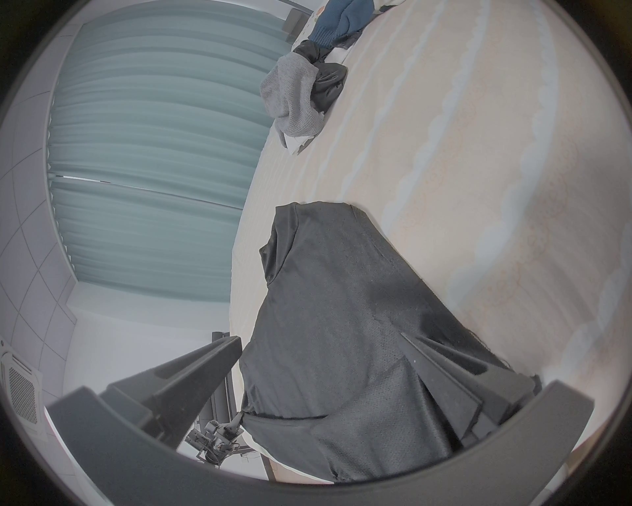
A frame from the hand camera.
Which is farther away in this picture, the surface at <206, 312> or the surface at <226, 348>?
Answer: the surface at <206, 312>
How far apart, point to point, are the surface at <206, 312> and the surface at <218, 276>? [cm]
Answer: 64 centimetres
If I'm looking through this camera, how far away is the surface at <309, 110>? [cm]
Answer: 23 centimetres
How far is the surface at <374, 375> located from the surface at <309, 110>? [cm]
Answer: 36 centimetres
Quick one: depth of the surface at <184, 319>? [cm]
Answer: 192 centimetres
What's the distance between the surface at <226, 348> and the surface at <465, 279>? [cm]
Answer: 14 centimetres
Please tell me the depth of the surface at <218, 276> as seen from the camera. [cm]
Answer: 211 centimetres
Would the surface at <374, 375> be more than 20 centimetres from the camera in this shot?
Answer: no
